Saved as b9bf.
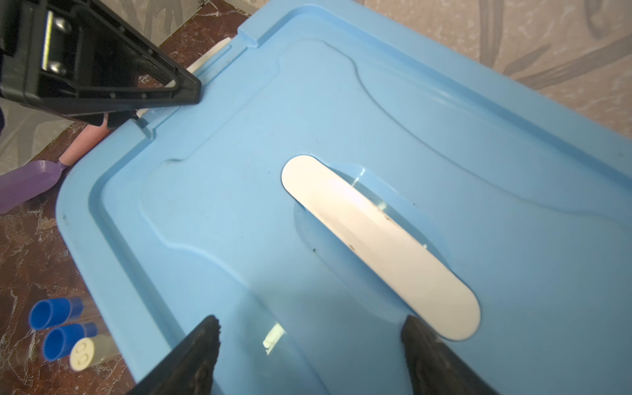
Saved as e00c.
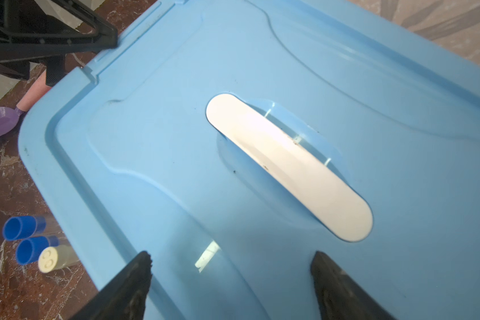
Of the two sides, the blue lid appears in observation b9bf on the right.
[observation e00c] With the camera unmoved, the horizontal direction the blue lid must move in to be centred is right.
